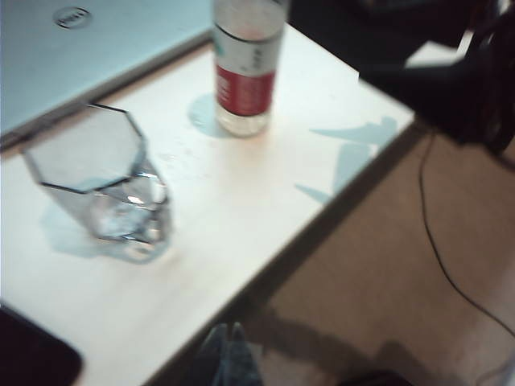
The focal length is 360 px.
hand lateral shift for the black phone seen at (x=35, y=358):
162 mm to the left
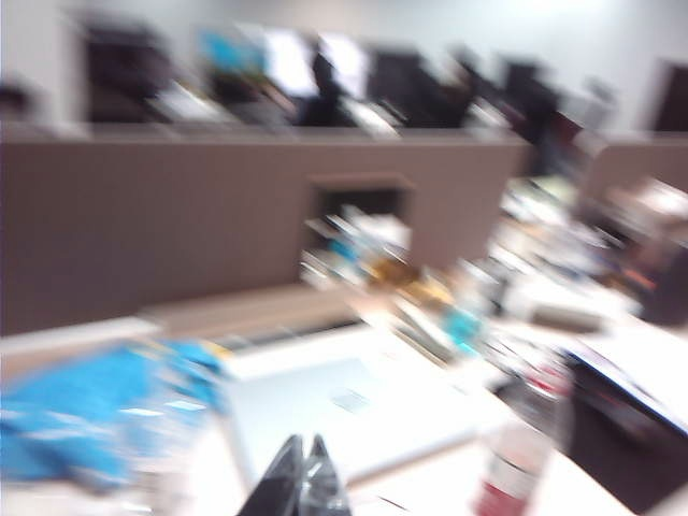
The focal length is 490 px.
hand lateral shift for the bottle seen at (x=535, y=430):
173 mm to the right
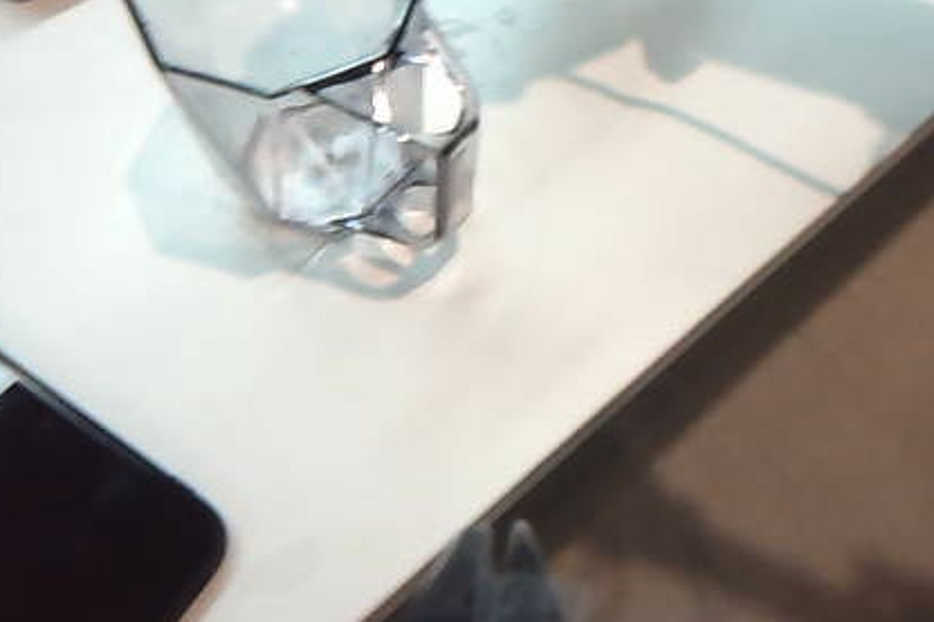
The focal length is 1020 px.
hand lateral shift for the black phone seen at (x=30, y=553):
152 mm to the left
